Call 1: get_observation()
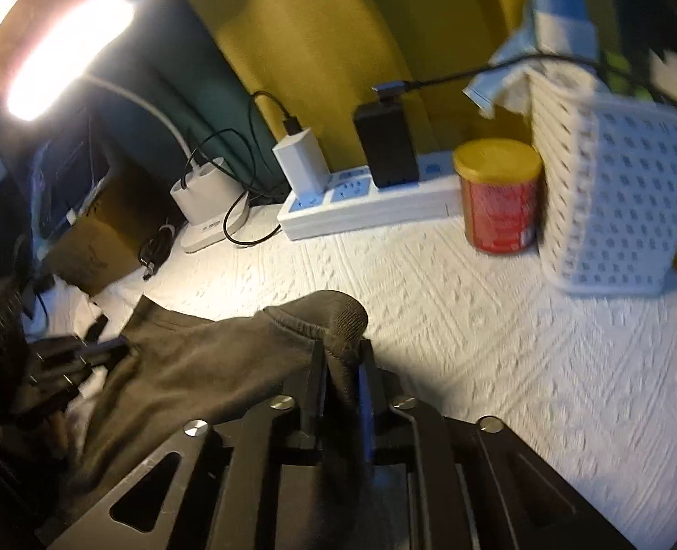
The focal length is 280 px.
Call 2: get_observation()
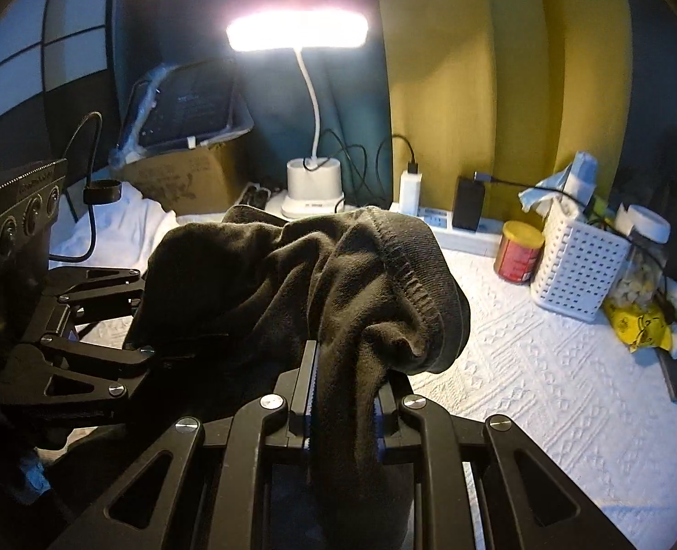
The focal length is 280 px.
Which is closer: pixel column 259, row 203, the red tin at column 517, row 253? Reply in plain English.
Comparing how far pixel column 259, row 203 and the red tin at column 517, row 253 are from the camera, the nearer is the red tin at column 517, row 253.
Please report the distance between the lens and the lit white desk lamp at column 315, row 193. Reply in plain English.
The range from the camera to the lit white desk lamp at column 315, row 193 is 464 mm.
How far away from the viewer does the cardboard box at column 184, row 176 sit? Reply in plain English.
Along the camera's viewing axis, the cardboard box at column 184, row 176 is 414 mm out.
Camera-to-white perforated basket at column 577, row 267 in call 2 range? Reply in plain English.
Seen from the camera, the white perforated basket at column 577, row 267 in call 2 lies at a depth of 219 mm.
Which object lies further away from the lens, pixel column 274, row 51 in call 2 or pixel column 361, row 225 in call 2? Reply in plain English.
Of pixel column 274, row 51 in call 2 and pixel column 361, row 225 in call 2, the one sitting further away is pixel column 274, row 51 in call 2.
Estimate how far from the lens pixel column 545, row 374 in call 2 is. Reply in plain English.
The depth of pixel column 545, row 374 in call 2 is 201 mm.
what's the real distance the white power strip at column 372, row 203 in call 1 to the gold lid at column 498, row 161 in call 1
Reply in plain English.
The real-world distance between the white power strip at column 372, row 203 in call 1 and the gold lid at column 498, row 161 in call 1 is approximately 105 mm.
